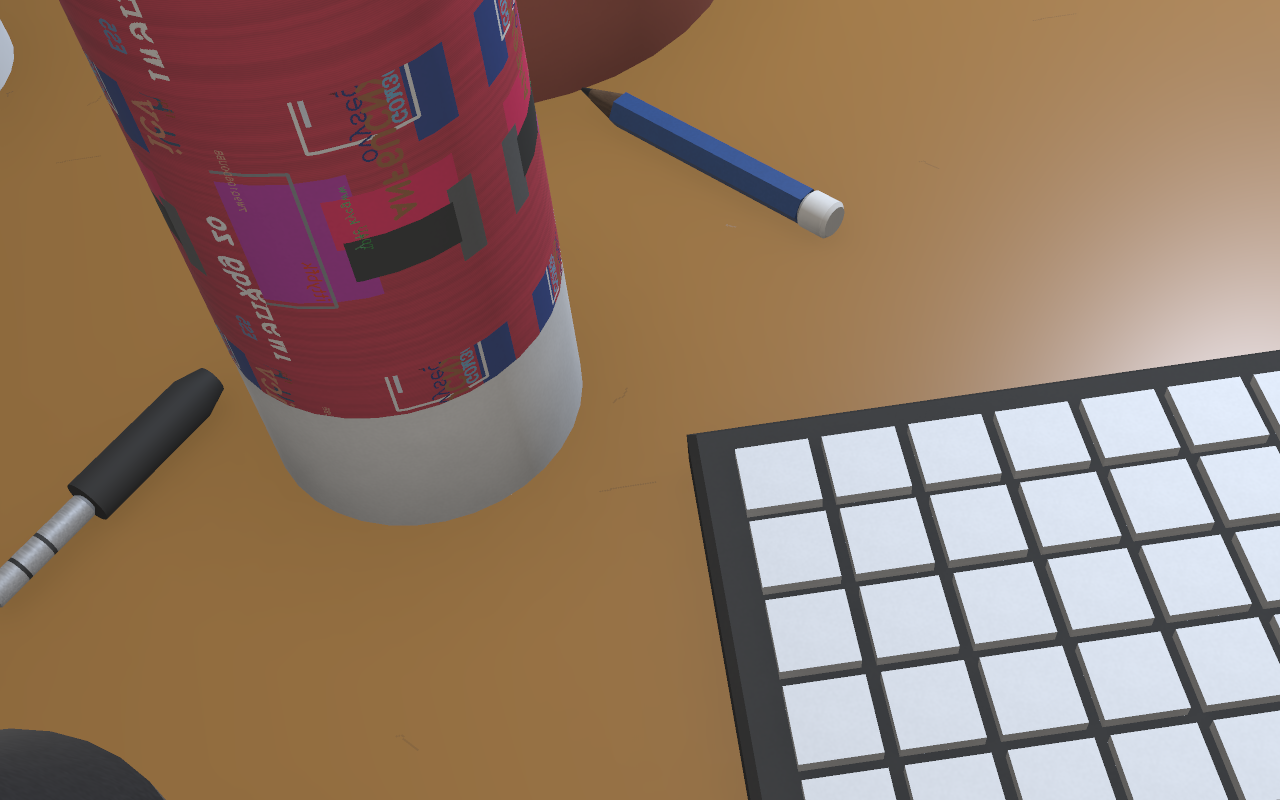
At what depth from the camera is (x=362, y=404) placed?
0.913 feet

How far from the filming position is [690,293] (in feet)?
1.151

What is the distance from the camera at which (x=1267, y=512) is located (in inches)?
10.92

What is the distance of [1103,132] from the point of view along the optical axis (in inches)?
14.78

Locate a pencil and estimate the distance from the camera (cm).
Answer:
(721, 162), 36.7 cm

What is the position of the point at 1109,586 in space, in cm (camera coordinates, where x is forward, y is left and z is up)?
(27.0, -9.2, -3.7)

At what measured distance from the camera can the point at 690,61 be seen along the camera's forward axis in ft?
1.342

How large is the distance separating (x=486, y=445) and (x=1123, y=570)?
13.4 centimetres

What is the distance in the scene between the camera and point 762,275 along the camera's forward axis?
353 mm

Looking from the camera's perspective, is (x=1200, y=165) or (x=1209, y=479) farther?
(x=1200, y=165)

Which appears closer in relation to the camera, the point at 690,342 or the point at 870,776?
the point at 870,776

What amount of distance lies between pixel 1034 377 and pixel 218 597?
7.64 inches

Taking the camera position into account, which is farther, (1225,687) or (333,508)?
(333,508)

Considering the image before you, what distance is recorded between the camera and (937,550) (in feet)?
0.924

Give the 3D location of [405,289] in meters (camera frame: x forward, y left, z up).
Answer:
(0.256, 0.044, 0.021)

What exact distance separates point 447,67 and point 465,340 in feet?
0.203

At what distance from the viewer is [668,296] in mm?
351
